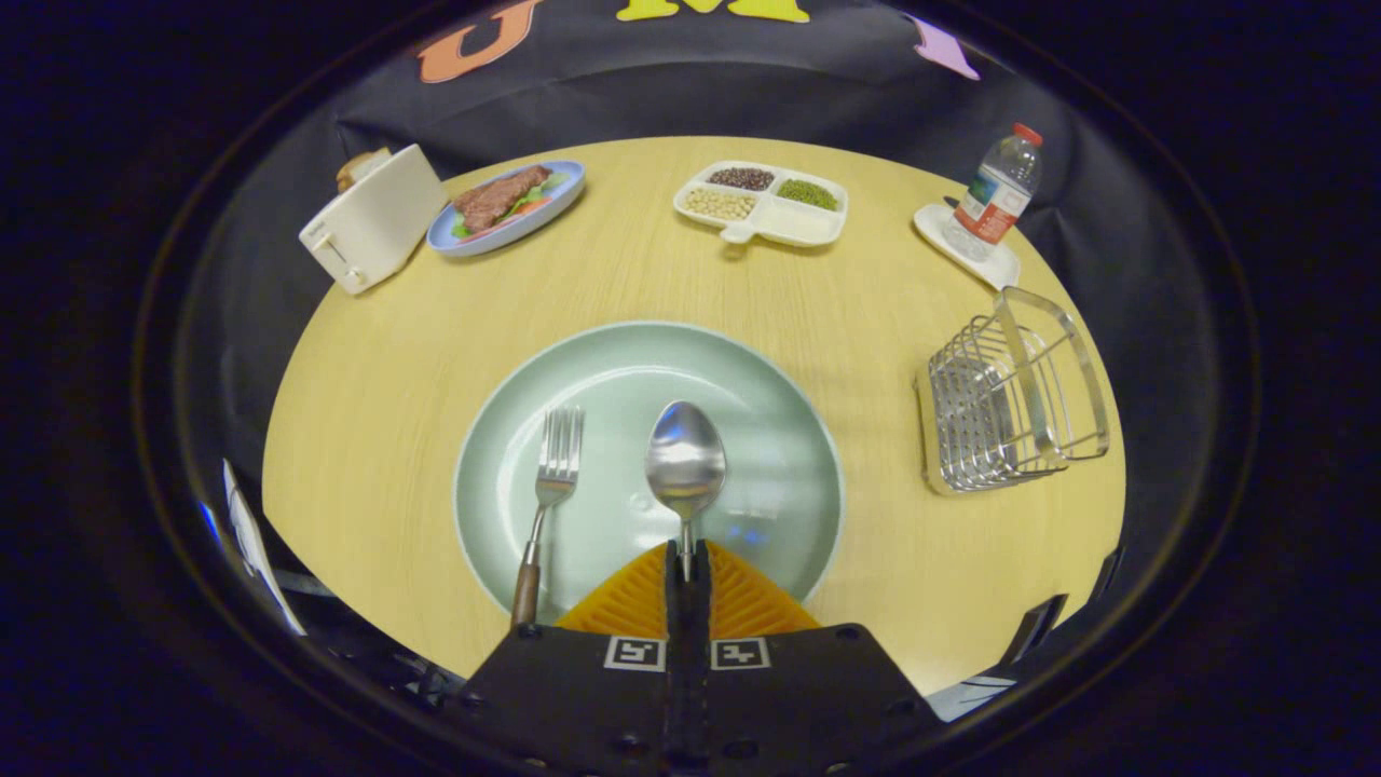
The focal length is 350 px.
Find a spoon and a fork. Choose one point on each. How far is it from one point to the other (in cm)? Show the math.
Spoon: at (684, 464), depth ≈ 16.3 cm
Fork: at (548, 492), depth ≈ 16.6 cm
Gap in the image plane ≈ 7.6 cm
Depth gap = 16.6 − 16.3 = 0.3 cm
Straight-line distance = √(gap in the image plane² + depth gap²) = √(7.6² + 0.3²) = 7.6 cm
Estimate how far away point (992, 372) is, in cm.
18.2
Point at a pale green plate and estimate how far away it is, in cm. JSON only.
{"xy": [776, 400], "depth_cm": 18.2}
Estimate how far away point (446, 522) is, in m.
0.16
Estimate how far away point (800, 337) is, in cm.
22.4
